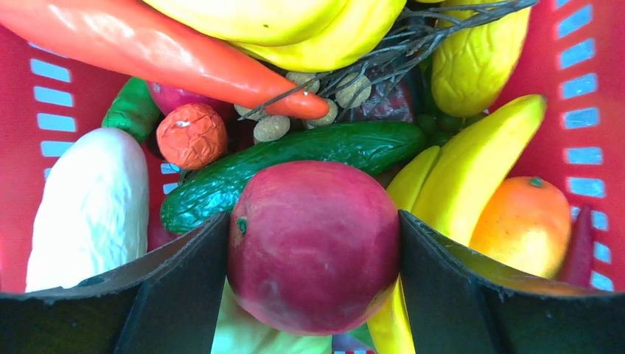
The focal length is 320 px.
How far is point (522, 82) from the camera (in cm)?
18.9
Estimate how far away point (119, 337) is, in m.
0.063
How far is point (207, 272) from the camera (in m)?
0.113
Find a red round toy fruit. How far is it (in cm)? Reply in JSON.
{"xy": [313, 246], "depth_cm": 11.2}
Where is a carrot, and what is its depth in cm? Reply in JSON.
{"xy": [116, 35], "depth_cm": 15.1}
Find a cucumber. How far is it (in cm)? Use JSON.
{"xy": [370, 145], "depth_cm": 19.3}
